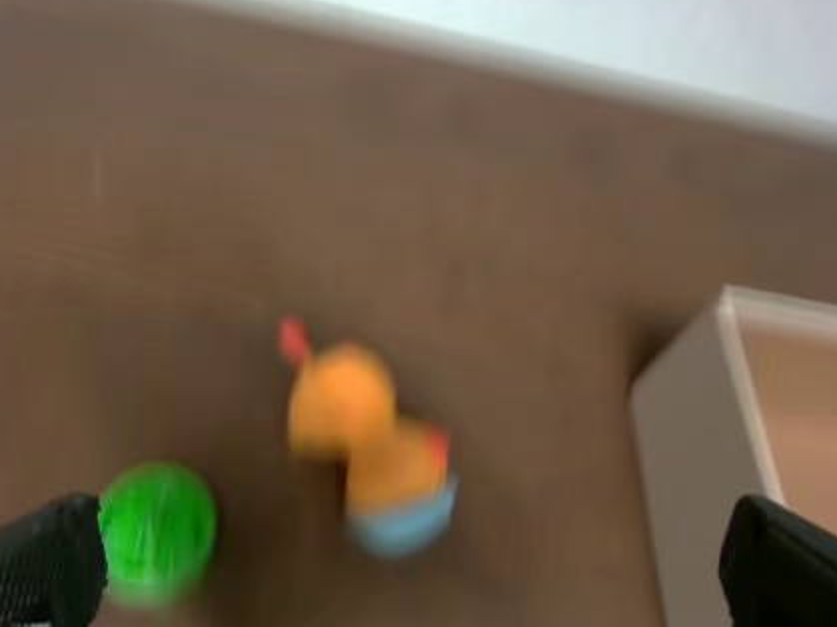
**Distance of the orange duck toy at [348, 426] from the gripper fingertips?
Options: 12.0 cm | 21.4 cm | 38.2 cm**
21.4 cm

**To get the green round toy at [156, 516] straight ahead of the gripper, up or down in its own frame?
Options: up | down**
down

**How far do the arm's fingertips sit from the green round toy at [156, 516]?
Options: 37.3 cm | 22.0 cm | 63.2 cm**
22.0 cm

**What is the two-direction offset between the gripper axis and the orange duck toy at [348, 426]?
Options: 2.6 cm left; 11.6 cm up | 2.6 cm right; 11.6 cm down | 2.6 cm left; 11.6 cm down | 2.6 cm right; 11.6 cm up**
2.6 cm left; 11.6 cm down

